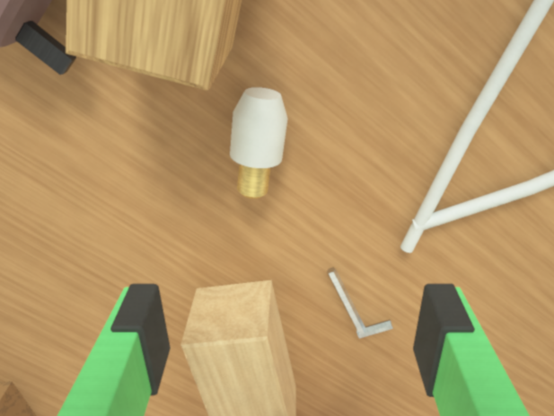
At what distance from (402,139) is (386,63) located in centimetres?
2.6

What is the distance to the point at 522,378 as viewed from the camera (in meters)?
0.215

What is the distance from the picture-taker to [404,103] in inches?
5.94

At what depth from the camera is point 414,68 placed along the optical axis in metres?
0.145

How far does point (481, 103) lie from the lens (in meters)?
0.145

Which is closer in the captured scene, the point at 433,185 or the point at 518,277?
the point at 433,185

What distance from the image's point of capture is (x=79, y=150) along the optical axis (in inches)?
6.46

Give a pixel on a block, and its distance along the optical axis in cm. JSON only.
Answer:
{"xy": [241, 356], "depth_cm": 16.7}

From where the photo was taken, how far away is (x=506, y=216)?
0.560ft

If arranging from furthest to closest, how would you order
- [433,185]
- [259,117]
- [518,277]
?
[518,277], [433,185], [259,117]

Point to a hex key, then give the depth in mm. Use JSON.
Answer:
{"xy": [353, 310], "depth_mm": 193}

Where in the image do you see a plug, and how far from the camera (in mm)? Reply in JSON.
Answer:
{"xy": [258, 138], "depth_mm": 141}

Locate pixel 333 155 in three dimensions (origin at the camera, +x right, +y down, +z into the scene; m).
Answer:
(0.019, -0.018, 0.161)

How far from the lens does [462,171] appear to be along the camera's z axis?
0.162 metres

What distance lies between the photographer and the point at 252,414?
0.604 ft

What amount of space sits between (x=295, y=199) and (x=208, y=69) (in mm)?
77

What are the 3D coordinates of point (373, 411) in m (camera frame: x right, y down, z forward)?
(0.048, 0.100, 0.231)

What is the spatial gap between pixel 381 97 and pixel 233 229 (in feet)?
0.237

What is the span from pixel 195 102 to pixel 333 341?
12.0cm
